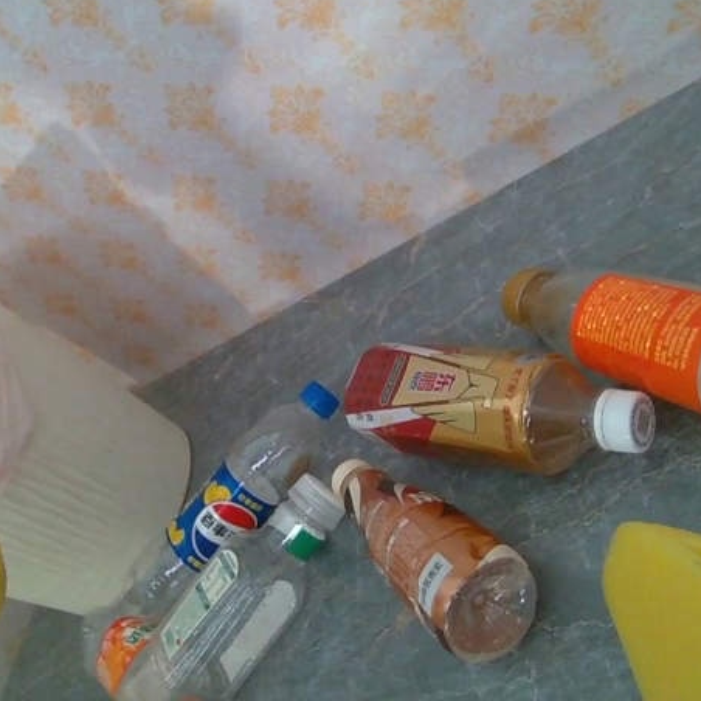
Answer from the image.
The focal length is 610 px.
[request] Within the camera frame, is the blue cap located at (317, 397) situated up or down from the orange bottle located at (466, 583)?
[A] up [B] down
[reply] [A]
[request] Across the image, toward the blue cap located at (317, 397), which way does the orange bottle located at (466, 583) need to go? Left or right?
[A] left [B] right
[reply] [A]
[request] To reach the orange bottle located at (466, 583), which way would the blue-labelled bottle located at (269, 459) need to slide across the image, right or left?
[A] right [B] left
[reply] [A]
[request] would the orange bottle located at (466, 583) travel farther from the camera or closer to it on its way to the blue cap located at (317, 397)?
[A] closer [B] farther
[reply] [B]
